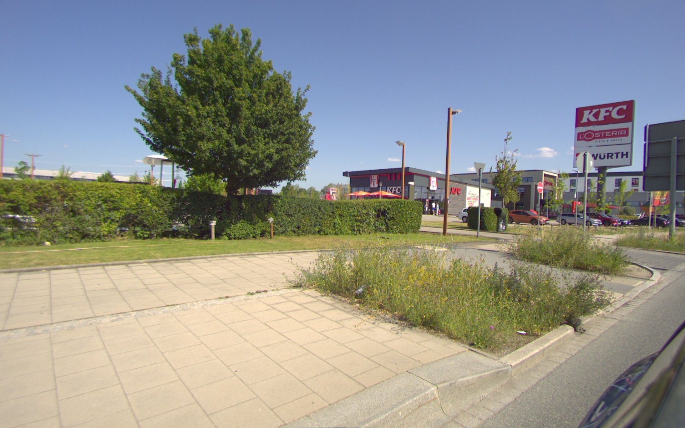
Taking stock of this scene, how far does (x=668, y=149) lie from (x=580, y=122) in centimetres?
5295

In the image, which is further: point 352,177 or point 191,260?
point 352,177

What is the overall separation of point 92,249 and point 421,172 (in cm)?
4808

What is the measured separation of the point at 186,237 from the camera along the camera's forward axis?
10.5 meters

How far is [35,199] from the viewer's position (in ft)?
27.6

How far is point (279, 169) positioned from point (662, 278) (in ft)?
32.2

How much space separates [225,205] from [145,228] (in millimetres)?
2262

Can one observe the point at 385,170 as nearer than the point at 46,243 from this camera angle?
No

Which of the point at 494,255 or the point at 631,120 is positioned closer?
the point at 494,255

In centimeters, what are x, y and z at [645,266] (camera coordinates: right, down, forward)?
(844, 149, 972)

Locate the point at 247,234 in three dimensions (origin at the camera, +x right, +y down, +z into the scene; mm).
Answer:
(-2878, 768, 11280)

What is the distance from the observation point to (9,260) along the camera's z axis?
5.96 metres

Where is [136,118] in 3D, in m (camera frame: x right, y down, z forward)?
(-6.61, -2.89, 11.60)

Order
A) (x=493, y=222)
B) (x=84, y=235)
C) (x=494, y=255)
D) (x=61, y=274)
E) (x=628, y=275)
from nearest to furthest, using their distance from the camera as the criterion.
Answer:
(x=61, y=274), (x=628, y=275), (x=84, y=235), (x=494, y=255), (x=493, y=222)

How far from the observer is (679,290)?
7032 millimetres

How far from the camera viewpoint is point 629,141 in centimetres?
5841

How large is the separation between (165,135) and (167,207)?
1.91m

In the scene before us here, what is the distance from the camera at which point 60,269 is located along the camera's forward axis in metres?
5.72

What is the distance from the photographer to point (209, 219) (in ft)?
34.6

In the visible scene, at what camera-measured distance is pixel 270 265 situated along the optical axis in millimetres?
6913

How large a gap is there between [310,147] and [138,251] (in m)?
5.60

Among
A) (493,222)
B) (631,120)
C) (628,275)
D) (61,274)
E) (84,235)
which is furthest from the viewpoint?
(631,120)

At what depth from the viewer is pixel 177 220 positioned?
10.1m
